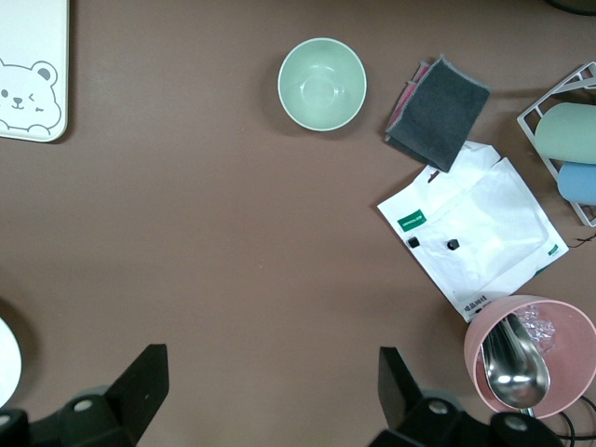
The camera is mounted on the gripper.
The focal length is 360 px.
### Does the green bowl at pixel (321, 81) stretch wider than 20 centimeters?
no

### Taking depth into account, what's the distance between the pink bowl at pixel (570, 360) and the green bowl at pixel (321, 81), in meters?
0.595

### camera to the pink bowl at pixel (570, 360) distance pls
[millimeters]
581

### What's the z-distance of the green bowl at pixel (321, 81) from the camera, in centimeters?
52.2

